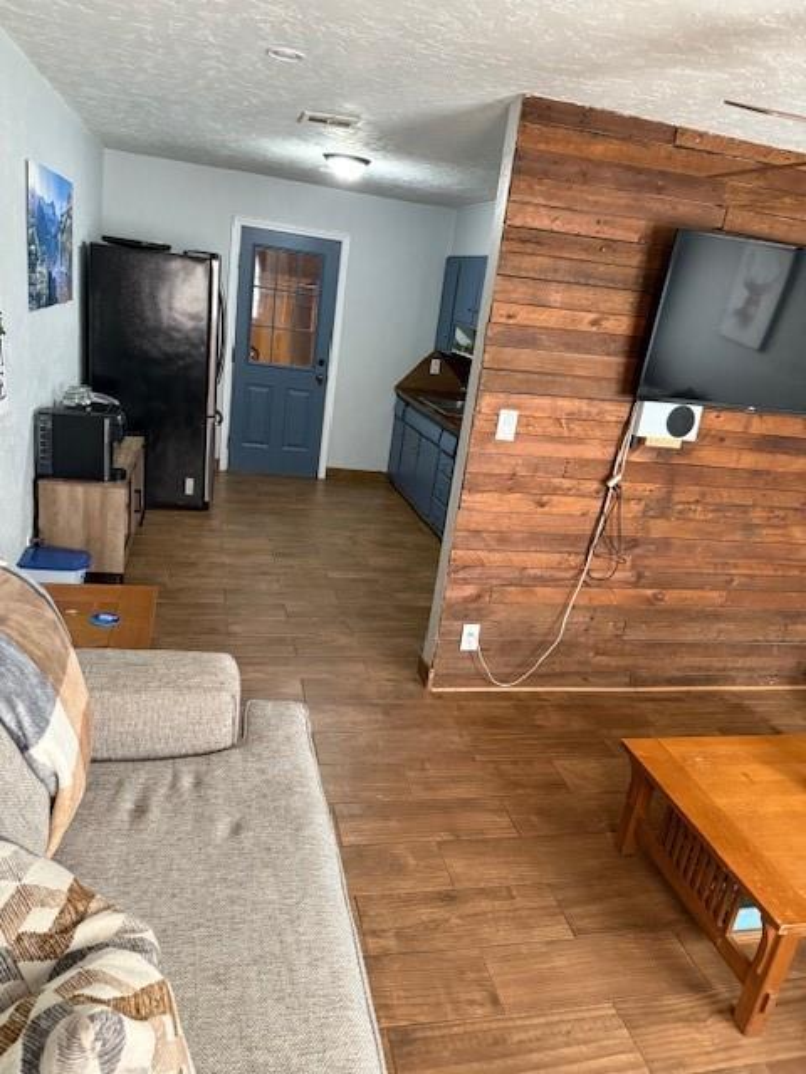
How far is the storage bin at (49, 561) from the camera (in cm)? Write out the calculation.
Opposite edges: (18, 560), (88, 572)
Physical size ≈ 30.4 cm
Apparent size = √((88 − 18)² + (572 − 560)²) = 71 px
Focal length ≈ 740 px
Distance = focal length × physical size / apparent size = 740 × 30.4 / 71 = 316.8 cm
